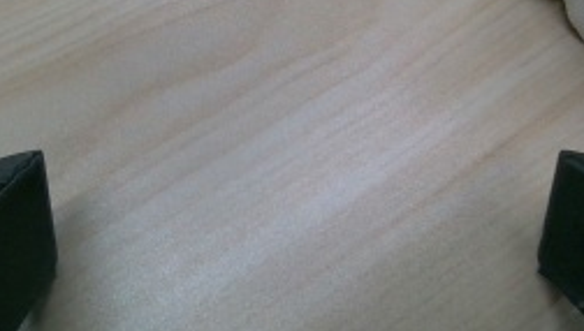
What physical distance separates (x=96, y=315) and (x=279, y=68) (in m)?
0.068

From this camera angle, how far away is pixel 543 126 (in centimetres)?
12.1

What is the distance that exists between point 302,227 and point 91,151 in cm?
4.9

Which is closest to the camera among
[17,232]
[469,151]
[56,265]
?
[17,232]

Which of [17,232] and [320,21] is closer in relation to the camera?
[17,232]

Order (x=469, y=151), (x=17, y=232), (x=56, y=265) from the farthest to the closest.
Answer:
(x=469, y=151) → (x=56, y=265) → (x=17, y=232)

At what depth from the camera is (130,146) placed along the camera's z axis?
0.361ft

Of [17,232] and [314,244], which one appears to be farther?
[314,244]

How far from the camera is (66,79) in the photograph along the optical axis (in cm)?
11.5

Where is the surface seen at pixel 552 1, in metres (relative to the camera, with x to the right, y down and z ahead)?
(0.068, -0.044, 0.136)

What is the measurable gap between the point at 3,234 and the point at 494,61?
0.373 feet

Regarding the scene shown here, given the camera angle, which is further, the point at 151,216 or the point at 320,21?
the point at 320,21

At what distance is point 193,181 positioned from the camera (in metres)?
0.108

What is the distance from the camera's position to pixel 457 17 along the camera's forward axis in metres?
0.132

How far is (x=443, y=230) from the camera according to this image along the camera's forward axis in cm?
10.9

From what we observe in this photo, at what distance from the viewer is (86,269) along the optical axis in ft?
0.325

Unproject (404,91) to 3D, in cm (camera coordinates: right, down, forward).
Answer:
(2.6, -1.8, 12.1)

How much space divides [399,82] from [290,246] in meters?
0.048

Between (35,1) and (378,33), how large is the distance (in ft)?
0.292

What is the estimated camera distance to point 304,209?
0.108 meters

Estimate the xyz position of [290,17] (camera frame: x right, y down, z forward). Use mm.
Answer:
(0, -38, 127)

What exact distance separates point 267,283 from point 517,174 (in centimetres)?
6.0

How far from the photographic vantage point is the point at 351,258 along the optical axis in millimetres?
105
